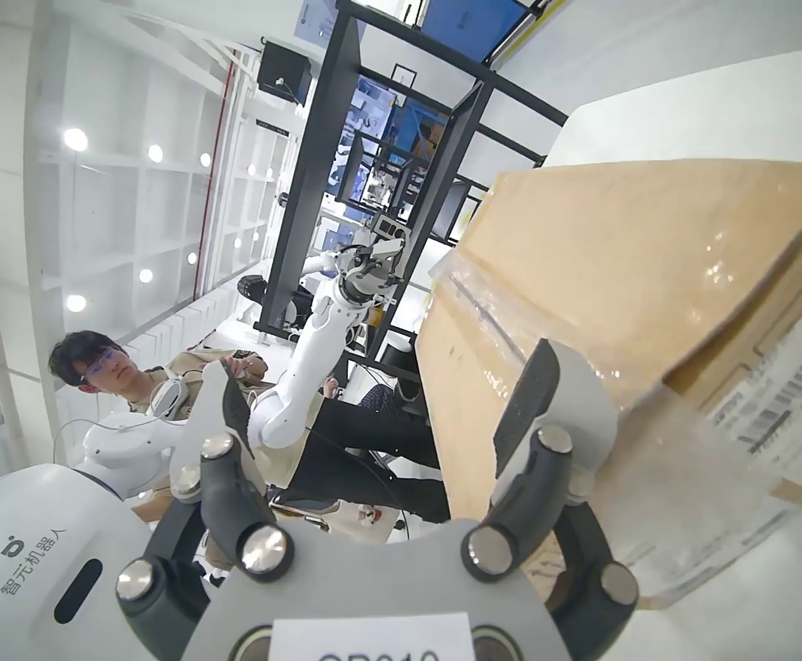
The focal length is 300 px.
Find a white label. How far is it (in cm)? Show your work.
Pixel: (421, 636)
Edge pixels: (271, 636), (471, 636)
Span in pixels = 471 - 271 = 200 px
Physical span: about 3.4 cm
Distance = focal length * physical span / span in pixels = 300 * 3.4 / 200 = 5.1 cm
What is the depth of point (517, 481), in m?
0.068
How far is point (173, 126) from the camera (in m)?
4.344
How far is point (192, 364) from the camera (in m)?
1.043
